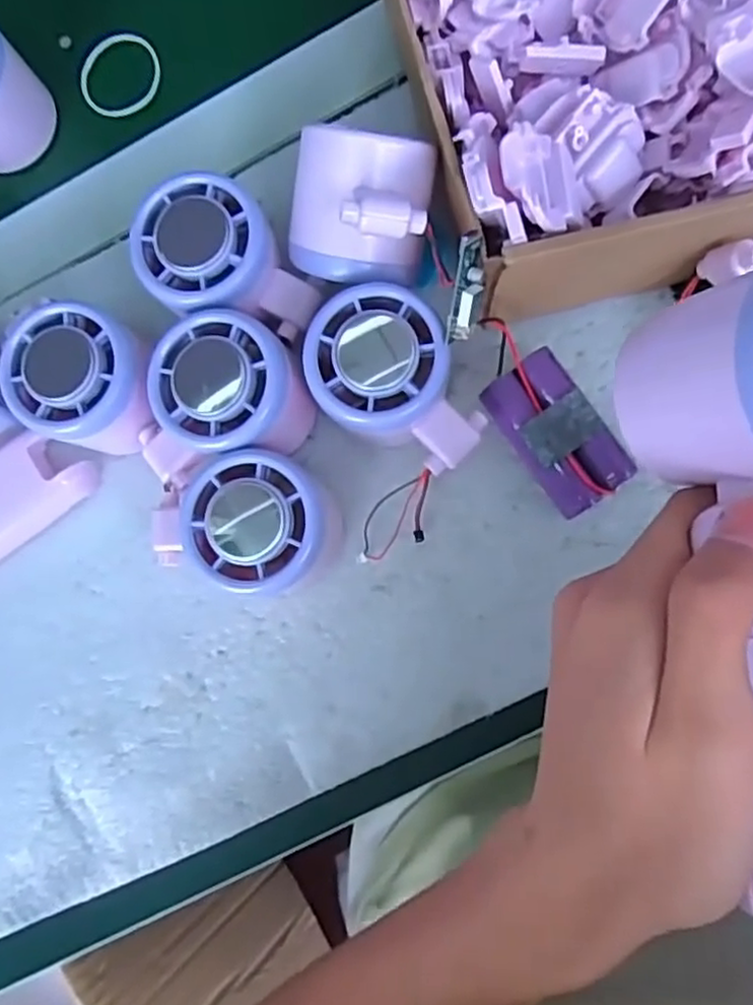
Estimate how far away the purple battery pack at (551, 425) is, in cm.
29.7
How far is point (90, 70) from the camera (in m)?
0.36
